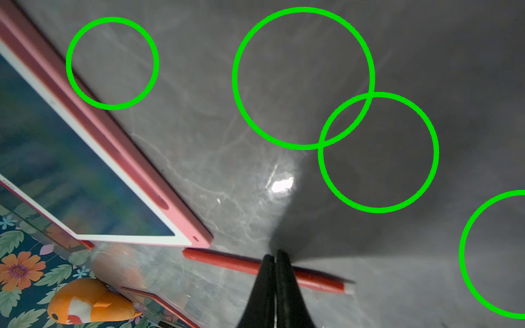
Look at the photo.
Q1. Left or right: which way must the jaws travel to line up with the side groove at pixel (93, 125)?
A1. Left.

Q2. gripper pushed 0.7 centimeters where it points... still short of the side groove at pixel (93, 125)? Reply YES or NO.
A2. YES.

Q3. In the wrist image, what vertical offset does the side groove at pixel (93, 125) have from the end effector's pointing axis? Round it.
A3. Up by 6 centimeters.

